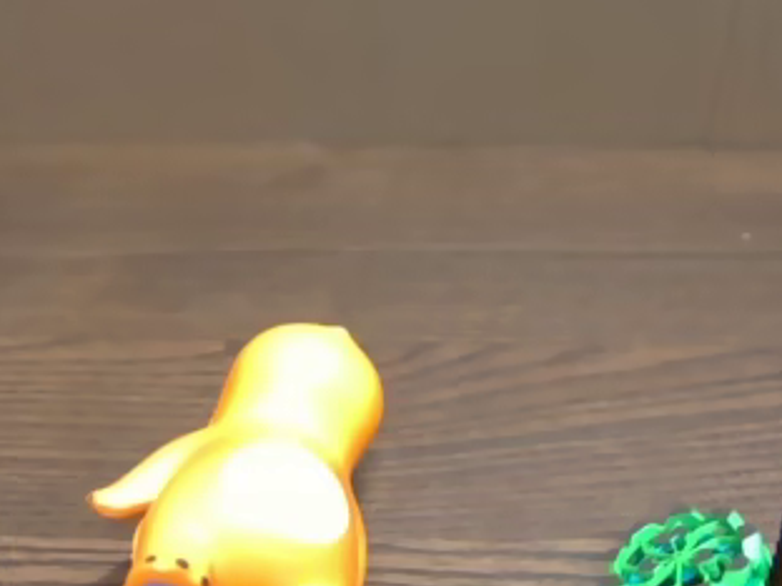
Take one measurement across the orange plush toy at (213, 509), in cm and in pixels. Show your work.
True span ≈ 7.9 cm
Edges: (96, 509), (357, 509)
Apparent span = 357 - 96 = 261 px
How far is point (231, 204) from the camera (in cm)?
52.6
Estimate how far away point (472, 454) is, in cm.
33.4
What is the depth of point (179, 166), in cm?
57.6
